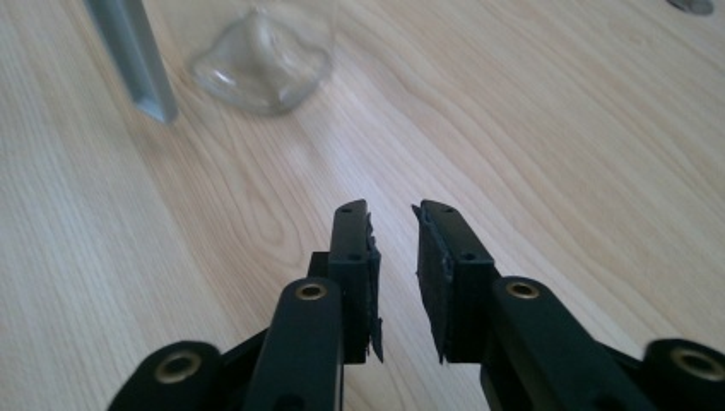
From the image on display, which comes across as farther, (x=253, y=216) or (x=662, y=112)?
(x=662, y=112)

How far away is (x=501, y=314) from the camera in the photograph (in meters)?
0.07

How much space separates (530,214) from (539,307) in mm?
138

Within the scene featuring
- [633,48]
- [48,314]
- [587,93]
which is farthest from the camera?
[633,48]

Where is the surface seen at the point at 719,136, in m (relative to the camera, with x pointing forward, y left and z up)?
(0.237, -0.230, 0.045)

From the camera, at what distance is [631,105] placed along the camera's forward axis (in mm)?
241

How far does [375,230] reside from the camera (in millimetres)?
176

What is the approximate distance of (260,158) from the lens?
0.18 meters

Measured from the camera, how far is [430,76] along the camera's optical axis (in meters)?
0.23

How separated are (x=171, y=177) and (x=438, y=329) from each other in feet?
0.48

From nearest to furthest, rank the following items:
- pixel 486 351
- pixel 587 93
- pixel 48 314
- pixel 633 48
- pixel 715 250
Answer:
pixel 486 351
pixel 48 314
pixel 715 250
pixel 587 93
pixel 633 48

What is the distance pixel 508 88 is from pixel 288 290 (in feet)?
0.70

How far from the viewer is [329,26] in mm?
240

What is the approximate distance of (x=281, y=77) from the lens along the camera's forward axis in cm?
20.8

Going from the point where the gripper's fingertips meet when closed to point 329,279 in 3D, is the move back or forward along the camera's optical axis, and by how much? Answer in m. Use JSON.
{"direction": "back", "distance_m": 0.038}

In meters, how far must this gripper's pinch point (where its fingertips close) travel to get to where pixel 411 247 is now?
0.07

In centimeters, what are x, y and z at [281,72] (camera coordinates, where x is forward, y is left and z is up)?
(21.0, 4.5, 7.6)

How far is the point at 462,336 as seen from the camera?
0.256 ft

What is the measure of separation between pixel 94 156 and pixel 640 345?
0.27m

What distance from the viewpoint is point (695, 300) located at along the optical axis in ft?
0.59

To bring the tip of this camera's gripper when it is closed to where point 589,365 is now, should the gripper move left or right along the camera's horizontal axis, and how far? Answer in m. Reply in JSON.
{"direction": "right", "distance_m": 0.023}

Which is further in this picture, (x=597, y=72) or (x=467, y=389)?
(x=597, y=72)

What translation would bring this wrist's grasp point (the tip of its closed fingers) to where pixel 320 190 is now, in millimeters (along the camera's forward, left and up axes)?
(69, 29, 16)

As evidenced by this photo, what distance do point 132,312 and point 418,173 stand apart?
5.61 inches

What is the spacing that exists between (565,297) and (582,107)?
0.13 metres

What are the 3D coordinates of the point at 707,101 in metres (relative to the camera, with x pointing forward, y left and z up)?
(0.252, -0.236, 0.071)

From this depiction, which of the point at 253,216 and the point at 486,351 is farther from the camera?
the point at 253,216
